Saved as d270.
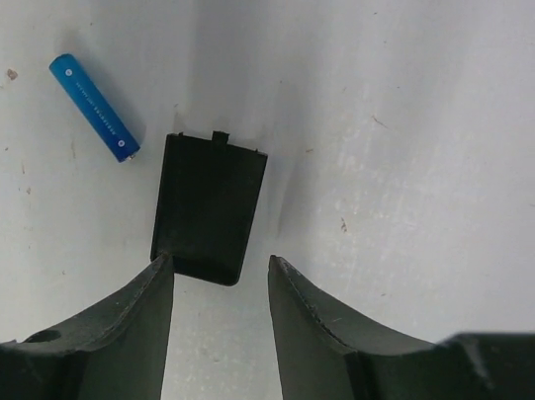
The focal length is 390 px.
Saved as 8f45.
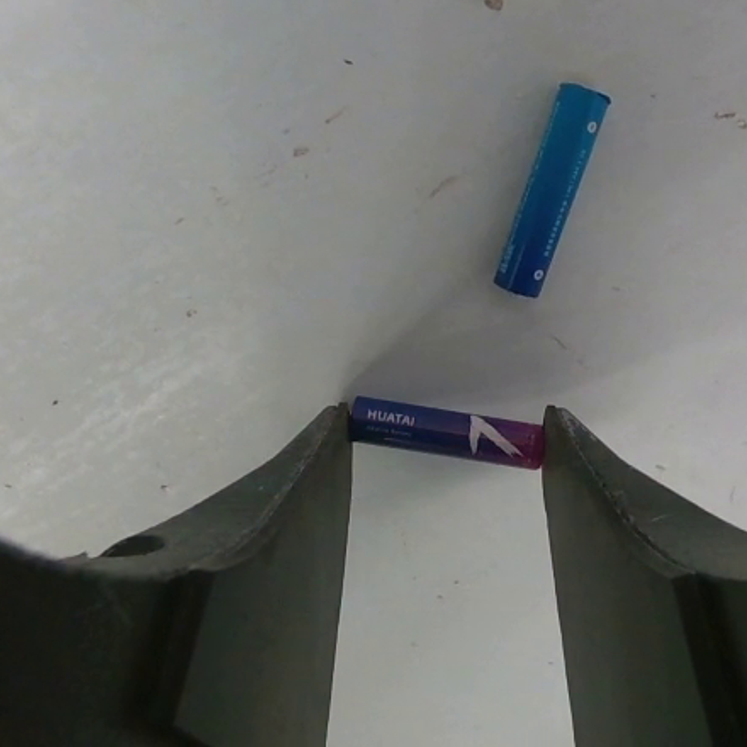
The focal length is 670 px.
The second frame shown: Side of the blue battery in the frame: right.
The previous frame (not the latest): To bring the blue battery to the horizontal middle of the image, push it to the right.
